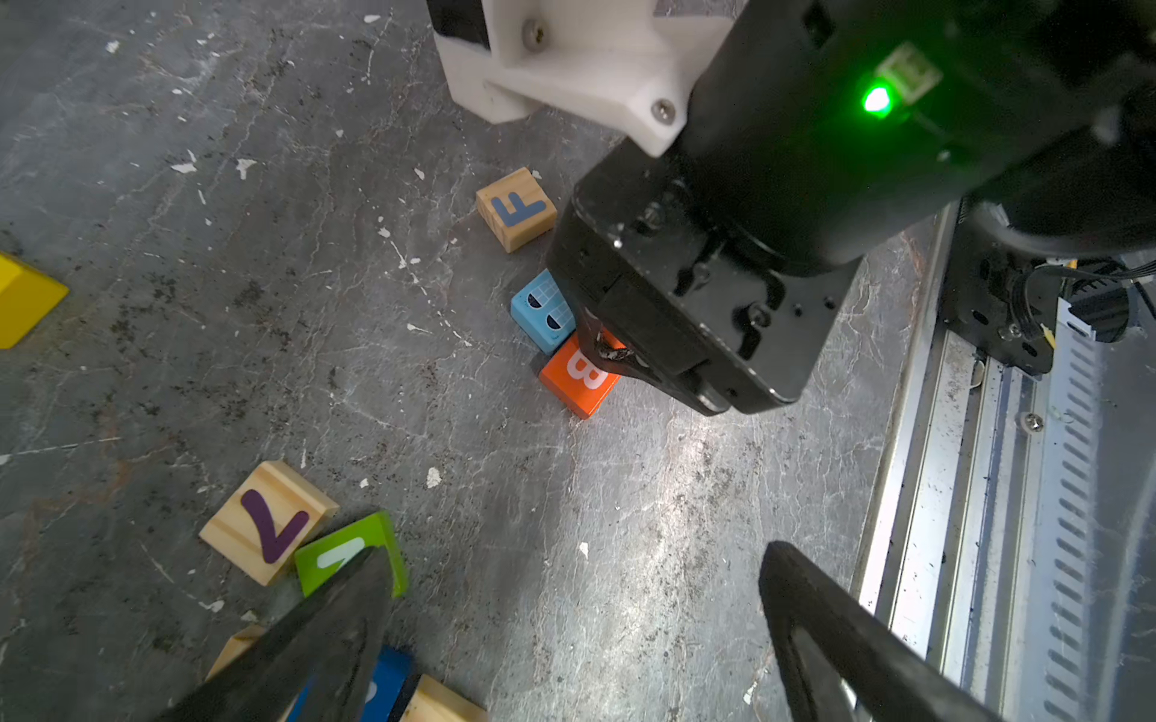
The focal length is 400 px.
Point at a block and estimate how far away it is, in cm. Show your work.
Location: (274, 512)
Opposite edges: (235, 491), (297, 546)
Apparent span = sqrt((297 - 235)^2 + (546 - 491)^2) = 83 px
True span ≈ 3.0 cm
Distance from the camera = focal length * true span / apparent span = 400 * 3.0 / 83 = 14.5 cm
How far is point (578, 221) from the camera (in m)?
0.086
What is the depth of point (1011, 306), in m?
0.247
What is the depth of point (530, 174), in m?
0.208
